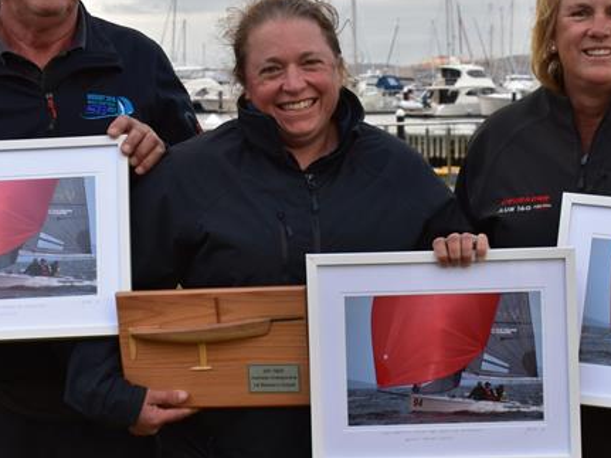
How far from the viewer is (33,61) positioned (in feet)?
13.6

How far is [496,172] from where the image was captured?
405 cm

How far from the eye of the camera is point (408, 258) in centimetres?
360

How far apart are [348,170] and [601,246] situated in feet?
2.58

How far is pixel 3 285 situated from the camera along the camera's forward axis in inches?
154

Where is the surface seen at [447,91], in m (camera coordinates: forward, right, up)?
(70.55, 7.88, 7.64)

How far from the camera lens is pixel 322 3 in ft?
12.7

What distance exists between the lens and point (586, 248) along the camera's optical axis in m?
3.78

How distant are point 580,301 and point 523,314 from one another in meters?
0.21

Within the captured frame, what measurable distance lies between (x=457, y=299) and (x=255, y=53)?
0.94 meters

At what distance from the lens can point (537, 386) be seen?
370 cm

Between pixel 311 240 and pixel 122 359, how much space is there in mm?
672

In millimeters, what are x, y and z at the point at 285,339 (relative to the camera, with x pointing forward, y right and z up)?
(3687, -57, -318)

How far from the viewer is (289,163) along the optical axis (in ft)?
12.3

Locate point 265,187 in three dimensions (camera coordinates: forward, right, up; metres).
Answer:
(3.72, -0.12, 0.12)

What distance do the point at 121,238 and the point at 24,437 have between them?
0.81 m

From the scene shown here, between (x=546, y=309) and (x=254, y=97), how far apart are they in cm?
106

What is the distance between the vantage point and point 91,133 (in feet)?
13.8
